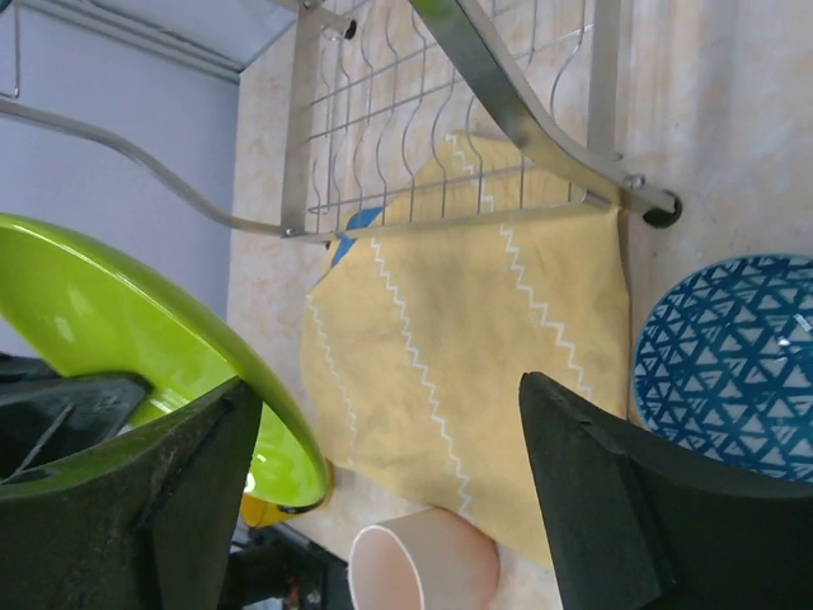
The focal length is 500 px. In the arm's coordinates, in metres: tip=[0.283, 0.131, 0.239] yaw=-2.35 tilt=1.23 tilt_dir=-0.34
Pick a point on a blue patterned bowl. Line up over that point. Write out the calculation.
Blue patterned bowl: pixel (724, 355)
Going straight down, the gripper lands at: (649, 380)
Gap right in the image ≈ 0.026 m
Gap up in the image ≈ 0.014 m
Image right, in the arm's axes = (cos(yaw), sin(yaw)) = (cos(-2.35), sin(-2.35)) = (-0.703, -0.711)
Image up, in the arm's axes = (-sin(yaw), cos(yaw)) = (0.711, -0.703)
Move = gap right × image right + gap up × image up = 0.026 × (-0.703, -0.711) + 0.014 × (0.711, -0.703) = (-0.008, -0.028) m
Target = tip + move = (0.283, 0.131) + (-0.008, -0.028) = (0.275, 0.103) m
Distance to move = √((-0.008)² + (-0.028)²) = 0.029 m
Lined up already (within 0.02 m)? 0.029 ≥ 0.02, so no
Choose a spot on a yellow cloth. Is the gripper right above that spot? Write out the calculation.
Yellow cloth: pixel (427, 324)
Going straight down, the gripper lands at: (649, 380)
Gap right in the image ≈ -0.206 m
Gap up in the image ≈ 0.049 m
Image right, in the arm's axes = (cos(yaw), sin(yaw)) = (cos(-2.35), sin(-2.35)) = (-0.703, -0.711)
Image up, in the arm's axes = (-sin(yaw), cos(yaw)) = (0.711, -0.703)
Move = gap right × image right + gap up × image up = -0.206 × (-0.703, -0.711) + 0.049 × (0.711, -0.703) = (0.180, 0.112) m
Target = tip + move = (0.283, 0.131) + (0.180, 0.112) = (0.463, 0.243) m
Distance to move = √(0.180² + 0.112²) = 0.212 m
Lined up (within 0.02 m)? 0.212 ≥ 0.02, so no
